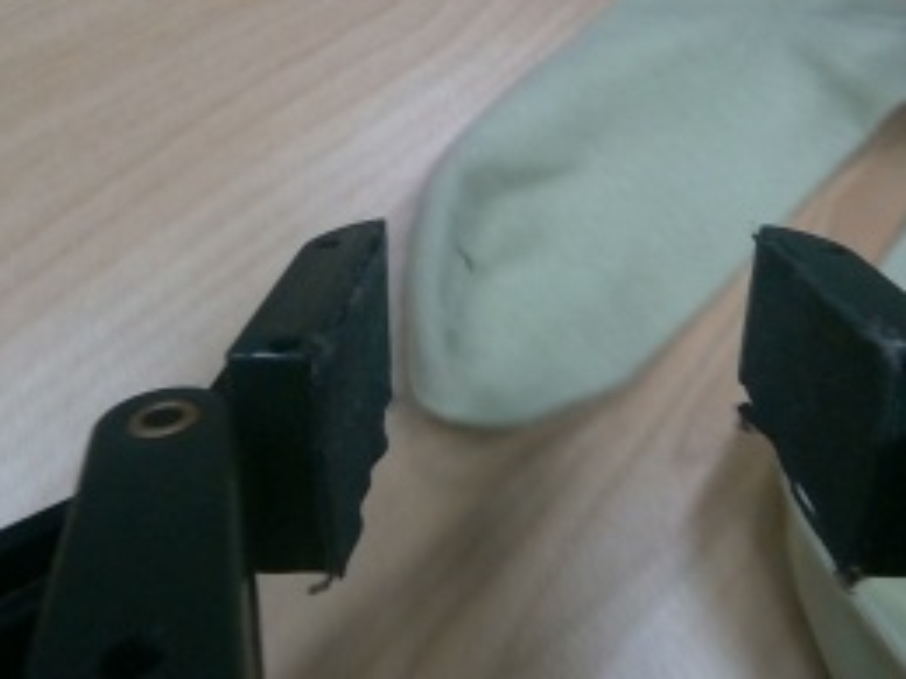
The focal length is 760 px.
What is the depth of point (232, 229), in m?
0.162
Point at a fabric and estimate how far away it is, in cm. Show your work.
Location: (673, 131)
Edges: (555, 58), (737, 266)
Span in pixels = √((737 - 555)² + (266 - 58)²) = 276 px
Real span ≈ 6.9 cm
Distance = focal length · real span / span in pixels = 760 · 6.9 / 276 = 19.0 cm
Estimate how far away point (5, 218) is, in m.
0.156
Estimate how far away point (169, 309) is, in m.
0.151
